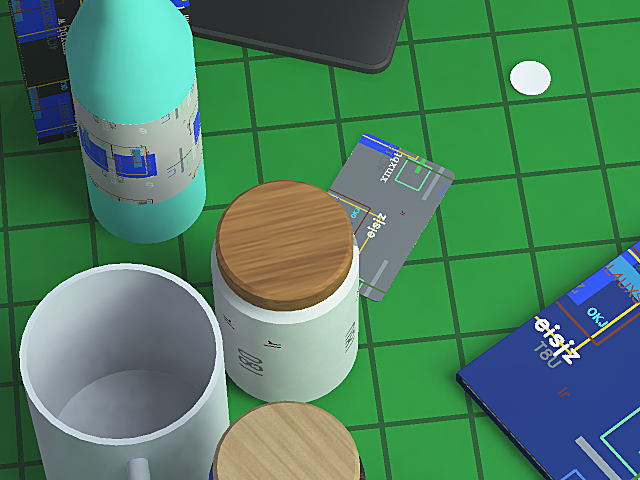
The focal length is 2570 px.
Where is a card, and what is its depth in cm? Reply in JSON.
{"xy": [387, 206], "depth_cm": 132.2}
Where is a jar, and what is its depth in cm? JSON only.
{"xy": [286, 291], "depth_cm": 117.3}
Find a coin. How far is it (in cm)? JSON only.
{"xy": [530, 78], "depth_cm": 135.8}
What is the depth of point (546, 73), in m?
1.360
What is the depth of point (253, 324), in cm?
119.4
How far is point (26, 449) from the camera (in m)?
1.257
